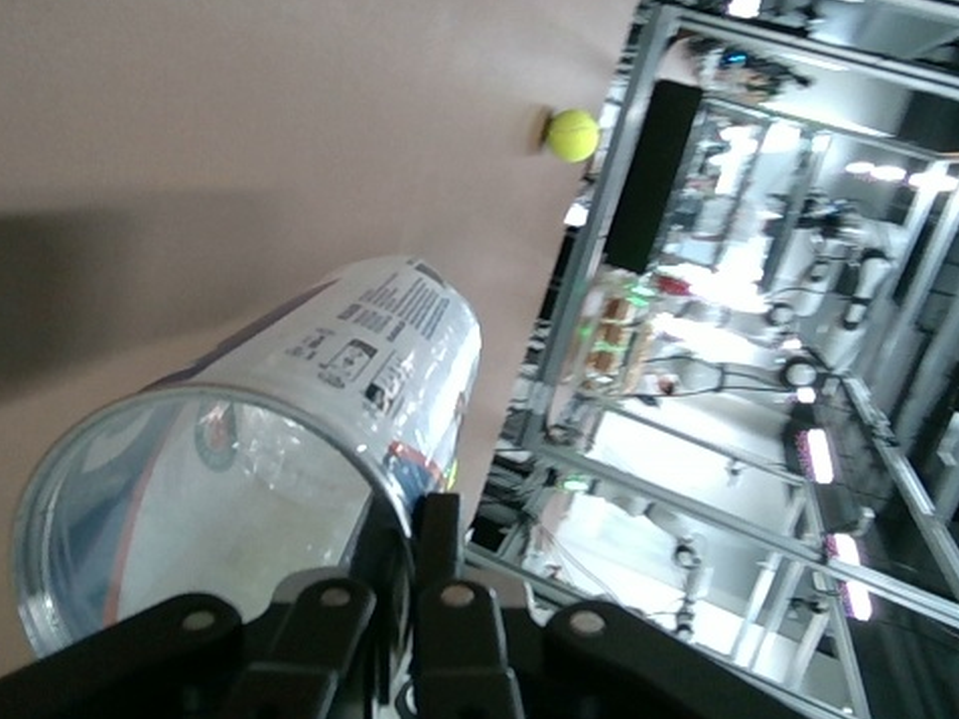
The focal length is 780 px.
Input: How wide is the tennis ball, so I know how far to open the claw? Reply in plain English.
Output: Looks like 0.066 m.
Input: Depth comparison between the tennis ball and the can: which is farther? Reply in plain English.
Output: Farther: the tennis ball
